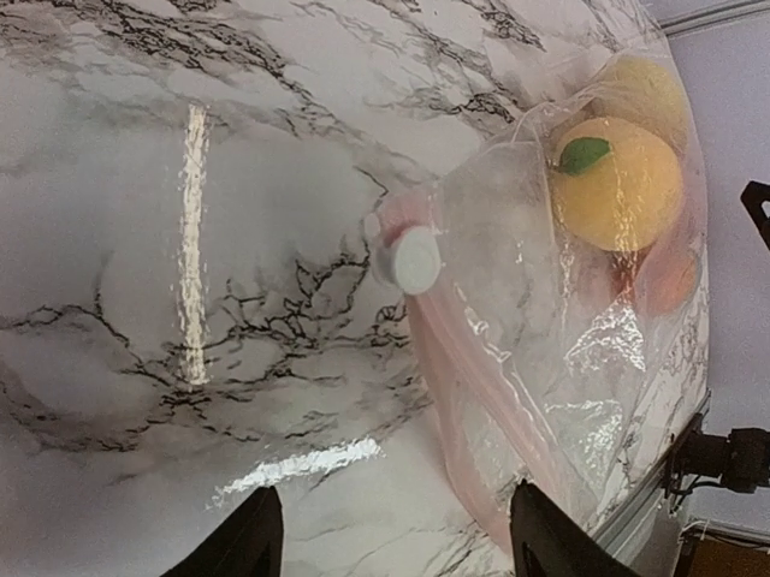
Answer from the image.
To reach the yellow fruit at pixel (619, 204) from the image centre, should the gripper move towards or away from the image's left edge?
1: away from
2: towards
Answer: 1
To blur out the part of the bag at pixel (546, 265) for privacy, which half of the image should I blur, left or right?
1: left
2: right
Answer: 2
When adding a border on one side to centre the bag at pixel (546, 265), which side gets the border, left or right?
1: left
2: right
Answer: 2
